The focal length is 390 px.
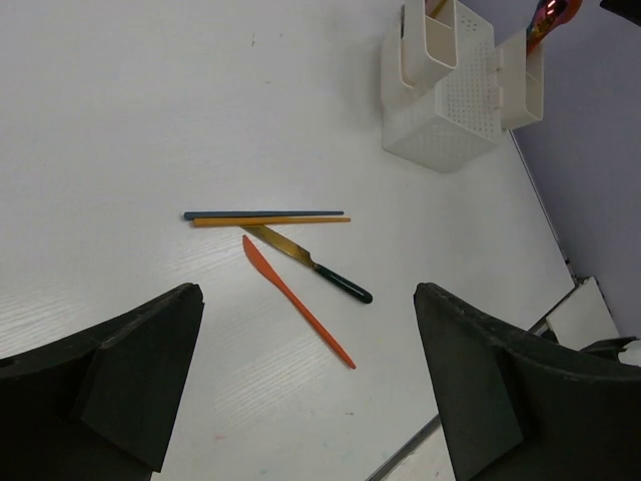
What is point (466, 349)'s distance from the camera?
9.9cm

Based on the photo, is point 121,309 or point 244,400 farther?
point 244,400

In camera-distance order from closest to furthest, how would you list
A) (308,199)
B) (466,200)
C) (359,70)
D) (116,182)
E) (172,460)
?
(172,460), (116,182), (308,199), (359,70), (466,200)

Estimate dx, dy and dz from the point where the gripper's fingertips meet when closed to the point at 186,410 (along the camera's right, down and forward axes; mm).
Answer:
(-114, 127, 191)

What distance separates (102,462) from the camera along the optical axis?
85mm

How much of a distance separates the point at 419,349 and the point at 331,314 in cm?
13.4

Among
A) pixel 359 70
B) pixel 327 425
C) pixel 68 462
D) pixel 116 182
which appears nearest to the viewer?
pixel 68 462

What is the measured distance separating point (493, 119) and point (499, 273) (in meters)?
0.231

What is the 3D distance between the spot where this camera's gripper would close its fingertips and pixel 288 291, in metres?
0.267

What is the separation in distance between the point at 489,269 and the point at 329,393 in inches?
12.93

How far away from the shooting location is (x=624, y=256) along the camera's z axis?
688 mm

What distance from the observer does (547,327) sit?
2.076 ft

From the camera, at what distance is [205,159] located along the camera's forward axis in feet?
1.313

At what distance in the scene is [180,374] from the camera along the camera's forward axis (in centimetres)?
12.9

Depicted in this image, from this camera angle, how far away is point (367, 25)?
574 millimetres

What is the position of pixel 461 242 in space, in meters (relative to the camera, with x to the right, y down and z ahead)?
(0.202, -0.006, 0.575)

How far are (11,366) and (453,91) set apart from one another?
0.554 m

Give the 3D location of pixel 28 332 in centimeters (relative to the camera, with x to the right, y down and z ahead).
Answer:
(-22.6, 6.6, 29.6)

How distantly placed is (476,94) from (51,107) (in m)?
0.498

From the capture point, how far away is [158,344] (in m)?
0.113

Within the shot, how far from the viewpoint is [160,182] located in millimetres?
372

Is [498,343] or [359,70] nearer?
[498,343]

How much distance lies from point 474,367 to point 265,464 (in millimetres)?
334

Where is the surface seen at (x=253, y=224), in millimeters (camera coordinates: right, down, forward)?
(-73, -22, 411)

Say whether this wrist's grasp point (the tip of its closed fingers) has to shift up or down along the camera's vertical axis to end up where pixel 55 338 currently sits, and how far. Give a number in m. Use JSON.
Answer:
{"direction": "down", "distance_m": 0.056}

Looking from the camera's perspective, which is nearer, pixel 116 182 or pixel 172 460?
pixel 172 460

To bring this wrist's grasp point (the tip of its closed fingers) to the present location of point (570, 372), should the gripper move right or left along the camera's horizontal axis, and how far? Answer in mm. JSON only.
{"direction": "right", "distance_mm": 45}
